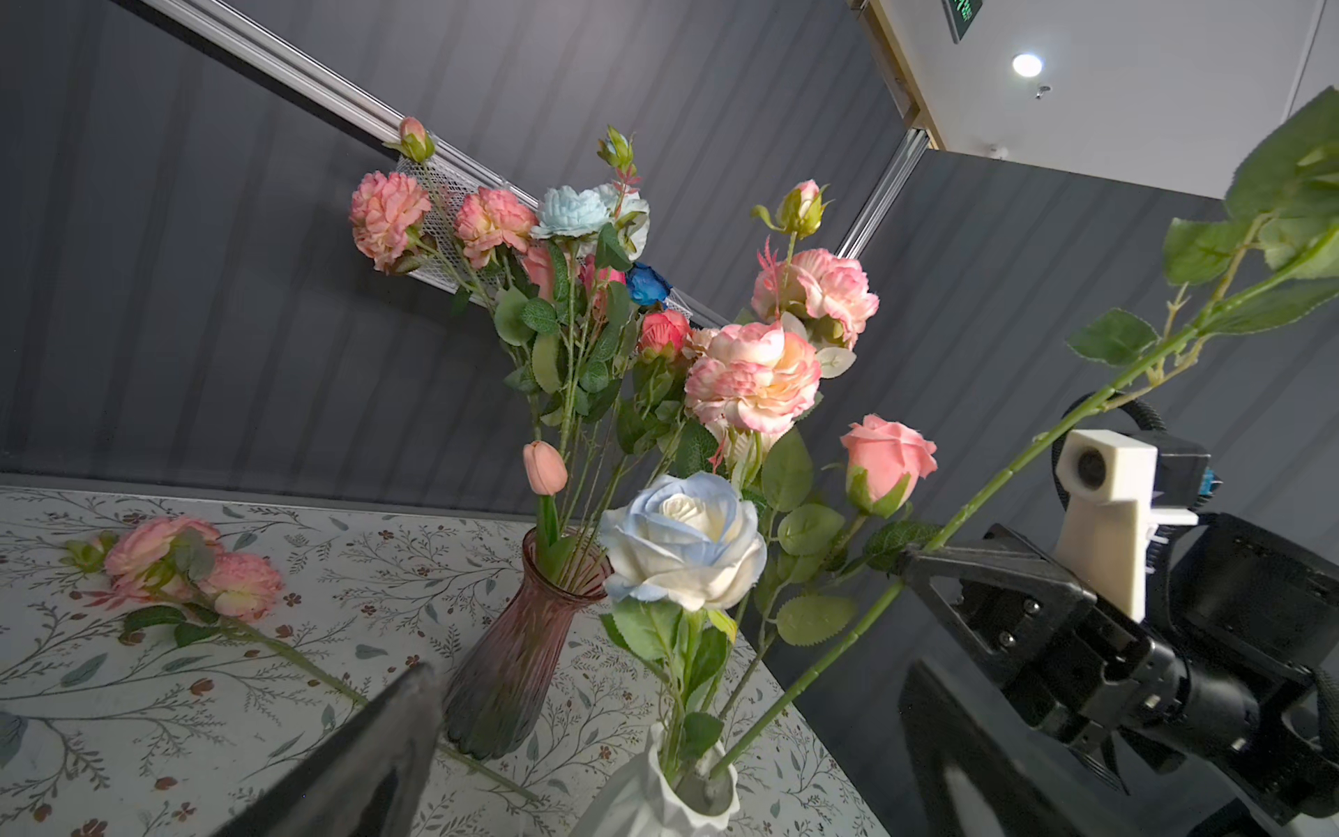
1. In a 1x2 grid whose cells are indexed by increasing x, which cell contains the pink bloom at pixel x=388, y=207, column 1 or column 0?
a) column 0
b) column 1
a
2. Which direction, as seen by the camera, would carry the pink bloom away from the white vase rather than toward it: right or left?
a) right
b) left
b
3. Suppose the gripper picks items starting from the bottom of the frame and working up. Which of the white vase or the pink bloom does it pick first?
a) the pink bloom
b) the white vase
b
